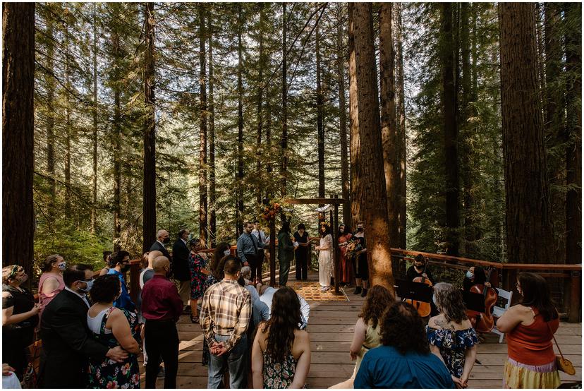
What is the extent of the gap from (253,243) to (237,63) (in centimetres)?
1211

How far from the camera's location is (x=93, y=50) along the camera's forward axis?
9469 mm

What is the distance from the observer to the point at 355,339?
110 inches

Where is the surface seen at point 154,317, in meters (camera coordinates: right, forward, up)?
(-1.54, 3.29, -1.36)

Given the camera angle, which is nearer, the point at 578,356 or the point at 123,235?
the point at 578,356

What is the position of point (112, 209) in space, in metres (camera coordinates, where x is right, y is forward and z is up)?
(-5.69, 9.28, -0.46)

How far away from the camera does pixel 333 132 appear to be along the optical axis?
2147cm

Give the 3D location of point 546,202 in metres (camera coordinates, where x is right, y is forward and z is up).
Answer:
(5.04, 5.79, -0.13)

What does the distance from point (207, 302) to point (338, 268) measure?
5729 millimetres

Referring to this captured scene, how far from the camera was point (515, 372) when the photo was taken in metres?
2.78

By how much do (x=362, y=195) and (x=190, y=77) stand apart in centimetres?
1134

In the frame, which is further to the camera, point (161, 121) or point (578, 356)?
point (161, 121)

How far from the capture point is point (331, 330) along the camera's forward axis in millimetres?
5719

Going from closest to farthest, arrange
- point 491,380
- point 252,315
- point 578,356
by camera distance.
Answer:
point 252,315, point 491,380, point 578,356

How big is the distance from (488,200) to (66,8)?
15860 millimetres

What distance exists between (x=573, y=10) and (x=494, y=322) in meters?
7.54

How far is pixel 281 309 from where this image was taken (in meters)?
2.39

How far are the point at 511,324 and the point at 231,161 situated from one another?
564 inches

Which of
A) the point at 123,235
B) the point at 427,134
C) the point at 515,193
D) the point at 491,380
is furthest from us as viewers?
the point at 427,134

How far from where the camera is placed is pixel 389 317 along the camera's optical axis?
1.95 meters

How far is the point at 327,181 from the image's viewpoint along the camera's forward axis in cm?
2377

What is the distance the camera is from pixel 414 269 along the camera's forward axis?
516 centimetres

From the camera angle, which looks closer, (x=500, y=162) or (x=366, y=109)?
(x=366, y=109)
